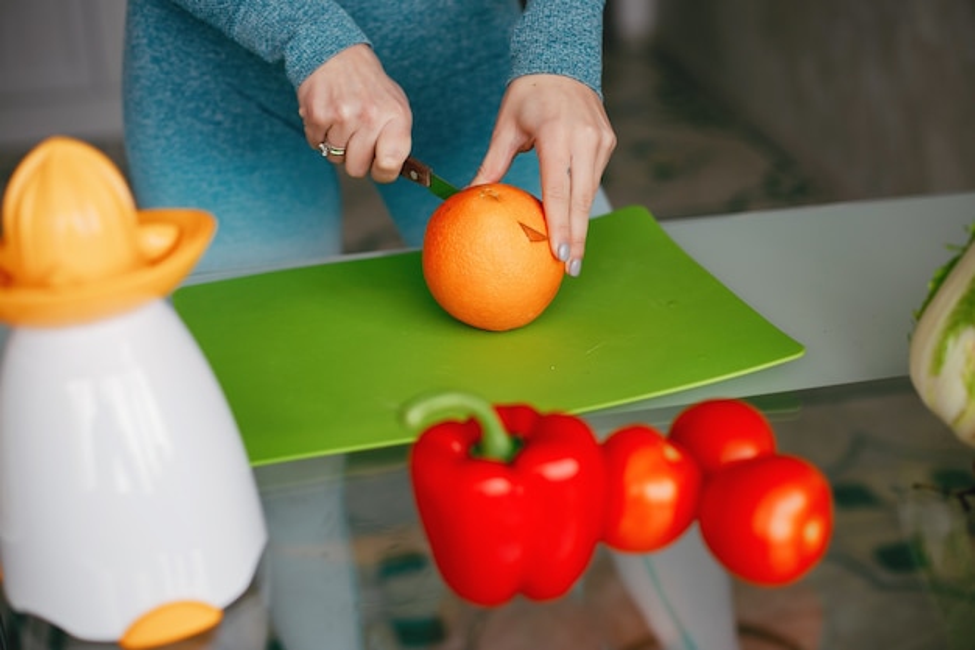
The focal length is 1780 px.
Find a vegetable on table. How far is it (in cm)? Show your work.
Position in the image: (505, 496)
Endpoints: (435, 395), (569, 588)
Apparent size = √((569 - 435)² + (588 - 395)²) = 235 px
Actual size ≈ 11.9 cm
Depth = focal length × actual size / apparent size = 1780 × 11.9 / 235 = 90.1 cm
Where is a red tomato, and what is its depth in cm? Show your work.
Position in the image: (767, 518)
Endpoints: (700, 521), (832, 515)
Apparent size = √((832 - 700)² + (521 - 515)²) = 132 px
Actual size ≈ 6.8 cm
Depth = focal length × actual size / apparent size = 1780 × 6.8 / 132 = 91.7 cm
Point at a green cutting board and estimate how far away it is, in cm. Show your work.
Position in the image: (411, 348)
Endpoints: (211, 362), (790, 339)
Apparent size = √((790 - 211)² + (362 - 339)²) = 579 px
Actual size ≈ 38.0 cm
Depth = focal length × actual size / apparent size = 1780 × 38.0 / 579 = 116.8 cm
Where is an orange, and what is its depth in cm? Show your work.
Position in the image: (491, 257)
Endpoints: (466, 189), (516, 326)
Apparent size = √((516 - 466)² + (326 - 189)²) = 146 px
Actual size ≈ 9.4 cm
Depth = focal length × actual size / apparent size = 1780 × 9.4 / 146 = 114.6 cm
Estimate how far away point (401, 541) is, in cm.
95.1
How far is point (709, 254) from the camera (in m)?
1.30
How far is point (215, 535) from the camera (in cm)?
88.7
